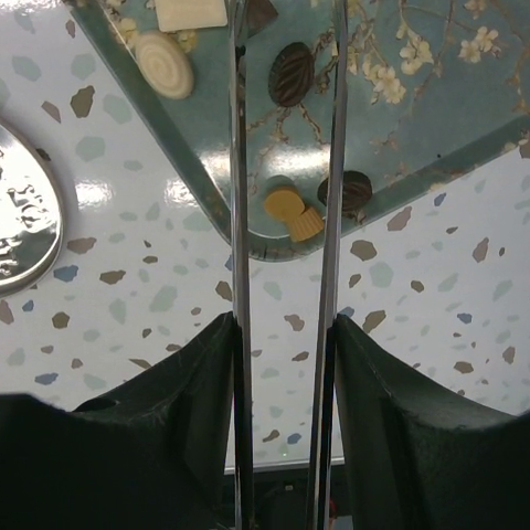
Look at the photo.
- How far away does the dark chocolate @ x=290, y=72 sit from the point where this was shot?
- 24.5 centimeters
